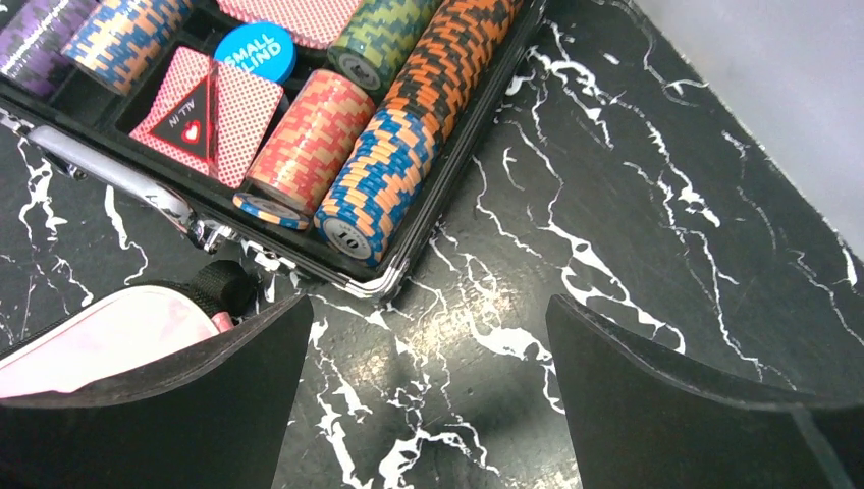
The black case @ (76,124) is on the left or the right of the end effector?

Left

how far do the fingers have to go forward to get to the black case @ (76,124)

About 12.3 cm

